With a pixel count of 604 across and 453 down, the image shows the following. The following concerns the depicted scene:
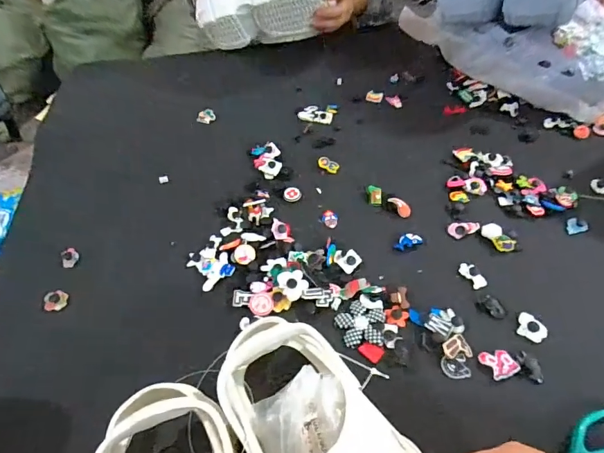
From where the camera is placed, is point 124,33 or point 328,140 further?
point 124,33

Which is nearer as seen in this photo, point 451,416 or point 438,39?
point 451,416

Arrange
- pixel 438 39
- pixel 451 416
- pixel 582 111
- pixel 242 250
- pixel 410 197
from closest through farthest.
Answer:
pixel 451 416 < pixel 242 250 < pixel 410 197 < pixel 582 111 < pixel 438 39

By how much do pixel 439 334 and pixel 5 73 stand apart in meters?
2.488

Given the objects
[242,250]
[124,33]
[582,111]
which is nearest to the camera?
[242,250]

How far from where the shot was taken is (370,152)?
2.043ft

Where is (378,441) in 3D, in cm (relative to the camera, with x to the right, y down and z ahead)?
(5.3, 14.9, 27.7)

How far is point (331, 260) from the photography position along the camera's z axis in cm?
47.3

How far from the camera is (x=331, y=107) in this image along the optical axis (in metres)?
0.699

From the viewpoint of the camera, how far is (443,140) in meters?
0.629

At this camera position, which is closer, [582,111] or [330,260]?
[330,260]

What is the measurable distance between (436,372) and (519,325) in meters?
0.107

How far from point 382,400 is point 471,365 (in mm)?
96

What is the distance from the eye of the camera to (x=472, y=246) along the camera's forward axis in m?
0.486

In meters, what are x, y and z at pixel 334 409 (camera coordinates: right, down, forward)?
(0.023, 0.128, 0.278)

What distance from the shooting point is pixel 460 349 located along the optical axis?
395 millimetres

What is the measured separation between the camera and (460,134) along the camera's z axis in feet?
2.120

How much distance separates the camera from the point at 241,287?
0.458 m

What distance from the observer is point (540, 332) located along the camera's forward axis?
0.404 m

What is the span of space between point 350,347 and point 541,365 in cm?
18.3

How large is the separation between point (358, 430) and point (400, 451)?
37mm

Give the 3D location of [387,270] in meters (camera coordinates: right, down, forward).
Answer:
(0.100, 0.052, 0.468)

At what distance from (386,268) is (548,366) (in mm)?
184
